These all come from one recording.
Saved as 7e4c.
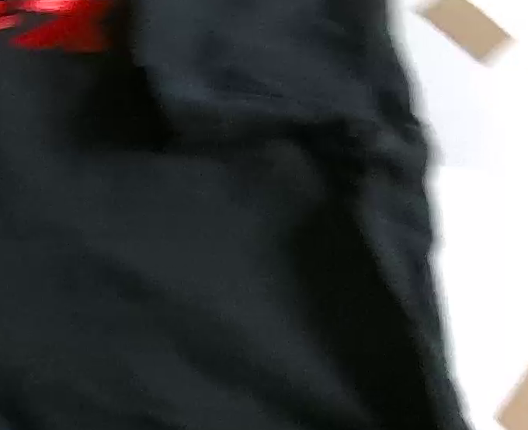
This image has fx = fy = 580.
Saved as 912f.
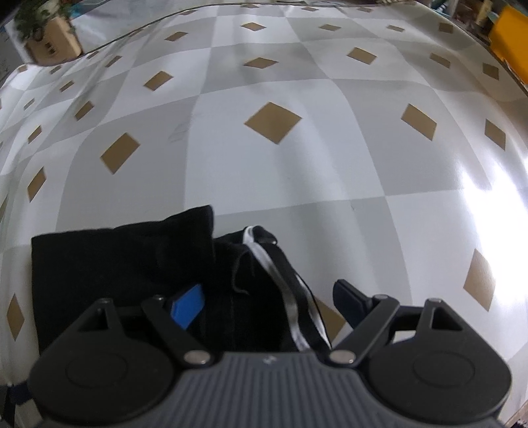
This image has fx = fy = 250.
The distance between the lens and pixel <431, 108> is 24.4 cm.
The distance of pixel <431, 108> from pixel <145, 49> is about 55.4 cm.
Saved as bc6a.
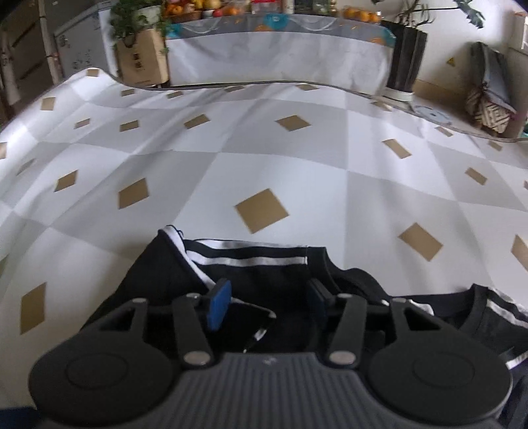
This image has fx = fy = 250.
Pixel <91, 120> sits 43.3 cm from the camera.
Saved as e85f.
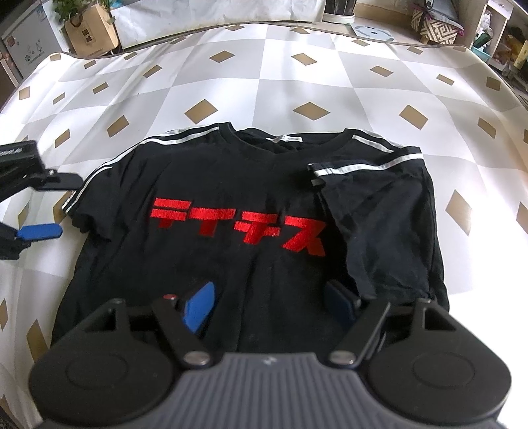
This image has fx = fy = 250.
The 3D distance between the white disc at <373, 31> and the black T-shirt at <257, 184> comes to 145.7 cm.
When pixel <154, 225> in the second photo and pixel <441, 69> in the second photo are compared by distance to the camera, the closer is pixel <154, 225> in the second photo.
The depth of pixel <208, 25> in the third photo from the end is 39.8 cm.
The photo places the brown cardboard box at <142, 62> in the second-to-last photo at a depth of 100.4 cm.
